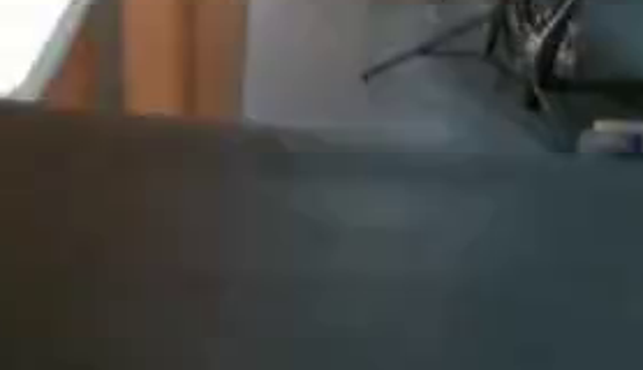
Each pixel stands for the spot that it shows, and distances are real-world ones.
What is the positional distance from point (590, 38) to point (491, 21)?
2.897 ft

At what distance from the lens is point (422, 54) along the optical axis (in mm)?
2647

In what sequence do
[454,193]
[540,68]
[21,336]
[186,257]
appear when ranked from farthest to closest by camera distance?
1. [540,68]
2. [454,193]
3. [186,257]
4. [21,336]

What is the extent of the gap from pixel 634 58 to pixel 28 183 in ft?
9.56

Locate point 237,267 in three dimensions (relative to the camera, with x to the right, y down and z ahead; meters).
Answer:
(-0.038, 0.037, 0.336)

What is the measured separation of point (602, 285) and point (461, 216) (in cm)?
7.4

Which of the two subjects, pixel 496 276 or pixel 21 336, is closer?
pixel 21 336

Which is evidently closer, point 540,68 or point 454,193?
point 454,193

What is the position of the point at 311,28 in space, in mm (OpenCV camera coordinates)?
(-43, -550, 2776)

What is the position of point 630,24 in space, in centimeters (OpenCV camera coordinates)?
(123.3, -63.8, 325.0)

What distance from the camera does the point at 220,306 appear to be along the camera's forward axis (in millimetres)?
315

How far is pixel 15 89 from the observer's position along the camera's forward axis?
45.0 centimetres

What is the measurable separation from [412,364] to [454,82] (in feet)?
7.48

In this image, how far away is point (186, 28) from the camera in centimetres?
93.3

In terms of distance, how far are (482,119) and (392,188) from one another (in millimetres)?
1971

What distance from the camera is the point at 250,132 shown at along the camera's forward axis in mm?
429

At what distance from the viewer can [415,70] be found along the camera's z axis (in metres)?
2.55

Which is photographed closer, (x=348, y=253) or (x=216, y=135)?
(x=348, y=253)

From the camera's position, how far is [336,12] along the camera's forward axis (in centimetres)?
292.6

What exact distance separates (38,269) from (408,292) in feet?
0.53

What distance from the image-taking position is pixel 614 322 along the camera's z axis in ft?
1.13

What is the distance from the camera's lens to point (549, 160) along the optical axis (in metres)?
0.45

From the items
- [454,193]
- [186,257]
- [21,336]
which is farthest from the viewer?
[454,193]
